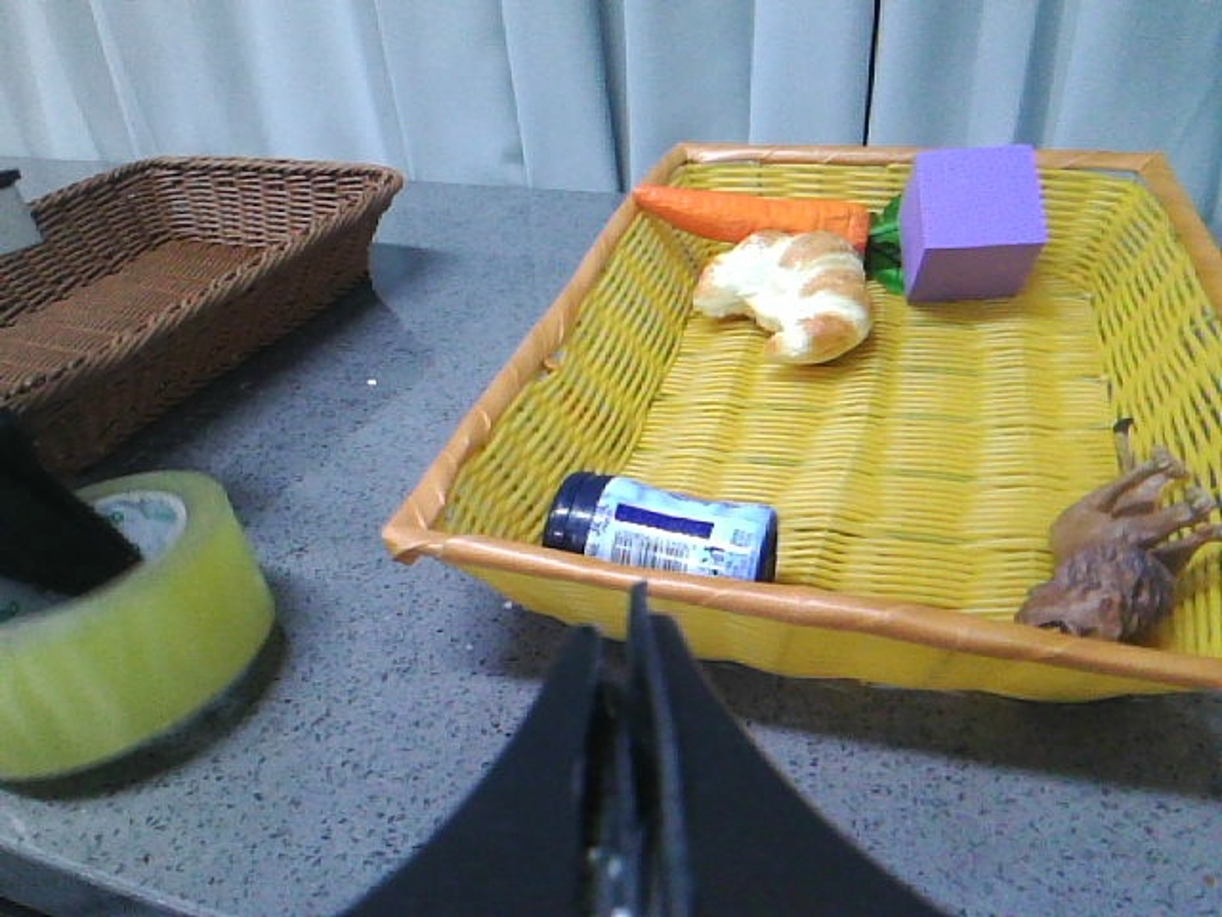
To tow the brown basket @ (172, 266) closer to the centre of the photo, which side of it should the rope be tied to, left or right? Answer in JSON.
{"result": "right"}

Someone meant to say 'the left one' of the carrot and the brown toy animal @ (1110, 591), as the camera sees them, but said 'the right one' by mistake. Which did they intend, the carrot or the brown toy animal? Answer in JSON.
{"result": "the carrot"}

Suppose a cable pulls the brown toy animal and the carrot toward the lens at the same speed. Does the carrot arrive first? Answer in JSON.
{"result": "no"}

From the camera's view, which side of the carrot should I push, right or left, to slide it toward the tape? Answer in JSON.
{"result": "right"}

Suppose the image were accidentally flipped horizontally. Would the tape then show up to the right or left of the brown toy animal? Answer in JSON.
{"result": "right"}

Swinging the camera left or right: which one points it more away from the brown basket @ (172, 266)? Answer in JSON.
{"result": "right"}

